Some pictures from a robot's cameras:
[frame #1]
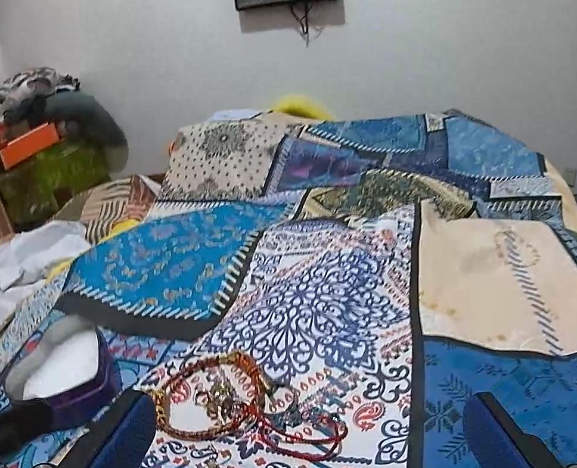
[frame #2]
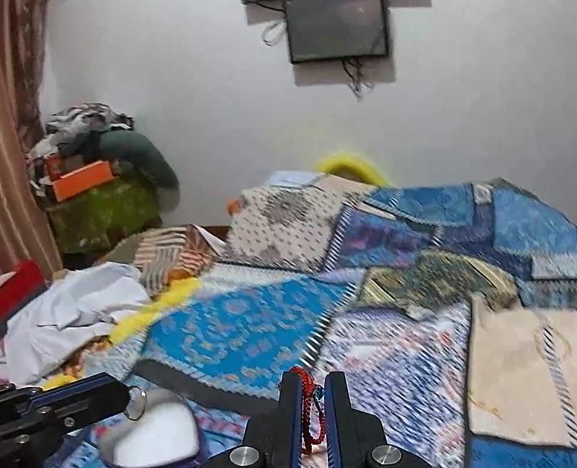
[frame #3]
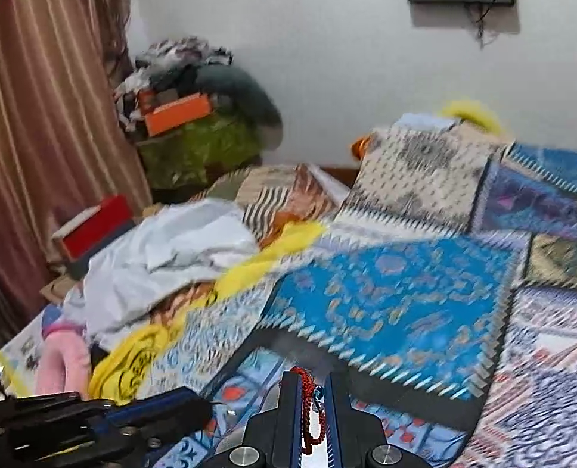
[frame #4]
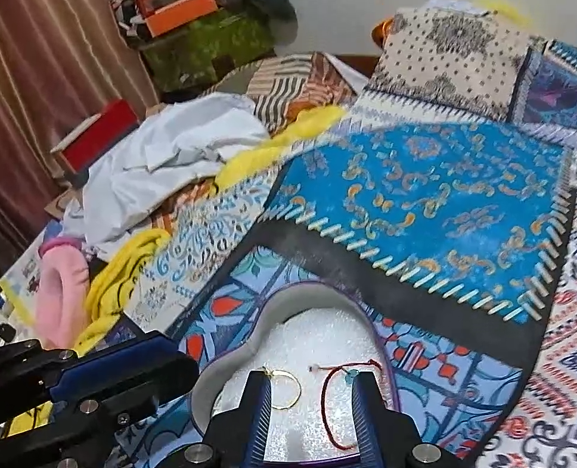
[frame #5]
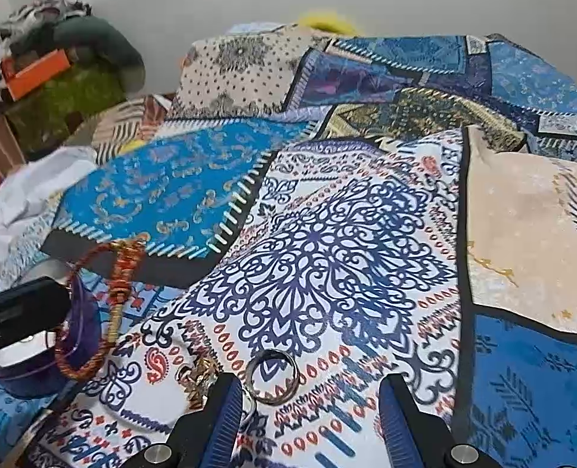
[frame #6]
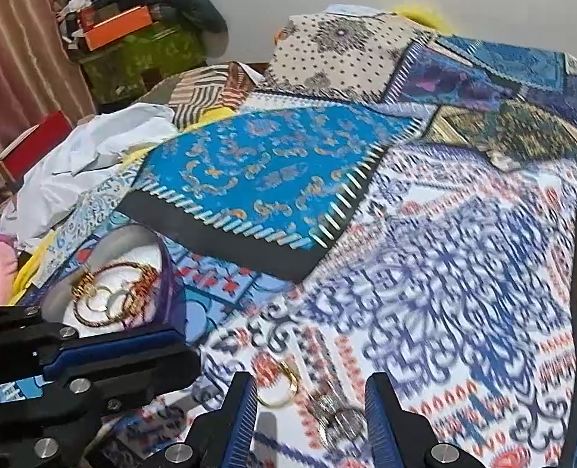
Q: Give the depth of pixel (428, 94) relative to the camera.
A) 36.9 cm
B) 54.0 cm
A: B
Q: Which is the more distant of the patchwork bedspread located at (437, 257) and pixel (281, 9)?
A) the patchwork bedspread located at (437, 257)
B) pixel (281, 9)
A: B
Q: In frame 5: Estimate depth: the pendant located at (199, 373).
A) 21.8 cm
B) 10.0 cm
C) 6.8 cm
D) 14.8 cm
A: D
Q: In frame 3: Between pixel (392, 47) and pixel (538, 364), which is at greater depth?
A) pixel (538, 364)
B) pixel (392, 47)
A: B
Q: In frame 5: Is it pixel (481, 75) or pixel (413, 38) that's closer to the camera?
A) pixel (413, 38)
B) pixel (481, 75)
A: B
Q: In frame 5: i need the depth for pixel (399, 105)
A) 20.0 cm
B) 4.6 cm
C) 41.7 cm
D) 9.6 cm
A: C
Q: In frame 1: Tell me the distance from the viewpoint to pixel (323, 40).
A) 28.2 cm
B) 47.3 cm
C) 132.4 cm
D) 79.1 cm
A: C
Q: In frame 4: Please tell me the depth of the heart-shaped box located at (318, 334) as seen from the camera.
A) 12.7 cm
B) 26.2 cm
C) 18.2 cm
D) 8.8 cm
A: C
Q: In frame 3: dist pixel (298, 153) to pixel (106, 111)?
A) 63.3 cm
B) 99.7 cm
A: B
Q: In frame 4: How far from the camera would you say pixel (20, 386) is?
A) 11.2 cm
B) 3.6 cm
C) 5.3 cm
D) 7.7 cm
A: A
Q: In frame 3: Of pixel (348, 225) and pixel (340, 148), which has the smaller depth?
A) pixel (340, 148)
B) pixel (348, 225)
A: B
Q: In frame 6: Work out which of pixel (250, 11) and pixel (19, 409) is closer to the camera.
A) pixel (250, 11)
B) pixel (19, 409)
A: B
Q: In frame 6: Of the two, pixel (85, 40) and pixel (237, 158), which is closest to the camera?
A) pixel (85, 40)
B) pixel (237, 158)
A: B
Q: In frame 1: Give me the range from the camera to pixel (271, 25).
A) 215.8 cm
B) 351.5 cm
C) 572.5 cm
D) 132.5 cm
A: D
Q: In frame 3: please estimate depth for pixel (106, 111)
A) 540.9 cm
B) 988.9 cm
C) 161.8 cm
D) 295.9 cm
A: C
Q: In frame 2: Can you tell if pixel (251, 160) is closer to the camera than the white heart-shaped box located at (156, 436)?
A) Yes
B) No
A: B
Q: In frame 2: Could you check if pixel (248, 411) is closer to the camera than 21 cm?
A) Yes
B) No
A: B
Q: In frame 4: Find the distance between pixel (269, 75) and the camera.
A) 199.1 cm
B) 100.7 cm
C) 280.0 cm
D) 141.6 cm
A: B
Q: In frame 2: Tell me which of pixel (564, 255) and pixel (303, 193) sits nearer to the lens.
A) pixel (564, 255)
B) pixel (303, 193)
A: A
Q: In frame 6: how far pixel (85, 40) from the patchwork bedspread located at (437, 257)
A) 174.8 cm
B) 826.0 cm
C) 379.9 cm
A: A
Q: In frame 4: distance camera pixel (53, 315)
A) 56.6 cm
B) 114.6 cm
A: A
